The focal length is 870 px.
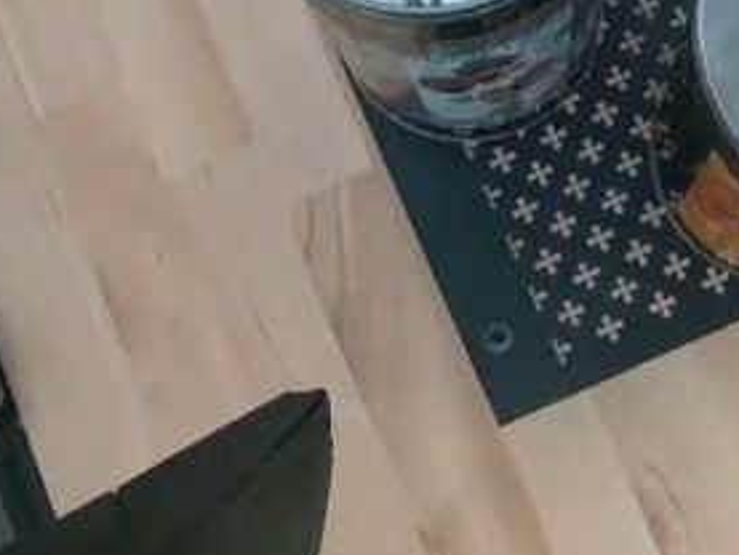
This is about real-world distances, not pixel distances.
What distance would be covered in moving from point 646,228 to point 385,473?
193 millimetres

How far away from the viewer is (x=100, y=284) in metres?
0.421

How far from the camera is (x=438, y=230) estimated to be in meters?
0.249

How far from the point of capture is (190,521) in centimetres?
7.2

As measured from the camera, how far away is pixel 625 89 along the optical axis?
0.785ft

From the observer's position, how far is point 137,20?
0.428 m

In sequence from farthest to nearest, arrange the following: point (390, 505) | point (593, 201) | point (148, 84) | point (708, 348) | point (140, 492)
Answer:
point (148, 84) → point (390, 505) → point (708, 348) → point (593, 201) → point (140, 492)

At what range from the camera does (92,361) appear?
41.9 centimetres

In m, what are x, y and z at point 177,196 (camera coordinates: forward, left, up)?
(0.416, 0.086, 0.038)

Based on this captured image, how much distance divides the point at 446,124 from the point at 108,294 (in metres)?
0.239

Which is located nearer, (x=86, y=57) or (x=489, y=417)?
(x=489, y=417)

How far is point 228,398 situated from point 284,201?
92 mm

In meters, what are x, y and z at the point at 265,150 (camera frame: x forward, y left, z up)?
(0.409, 0.046, 0.058)

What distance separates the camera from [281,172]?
406mm

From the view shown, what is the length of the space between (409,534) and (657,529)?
107 mm

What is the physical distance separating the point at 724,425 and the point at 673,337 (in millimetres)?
146

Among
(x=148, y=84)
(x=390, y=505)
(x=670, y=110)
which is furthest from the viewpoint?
(x=148, y=84)

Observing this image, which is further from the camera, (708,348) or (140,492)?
(708,348)

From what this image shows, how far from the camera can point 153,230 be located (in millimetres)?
417

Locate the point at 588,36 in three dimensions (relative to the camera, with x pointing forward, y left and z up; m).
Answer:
(0.214, -0.056, 0.062)

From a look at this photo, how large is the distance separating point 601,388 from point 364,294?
113 millimetres

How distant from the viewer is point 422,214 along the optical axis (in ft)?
0.820
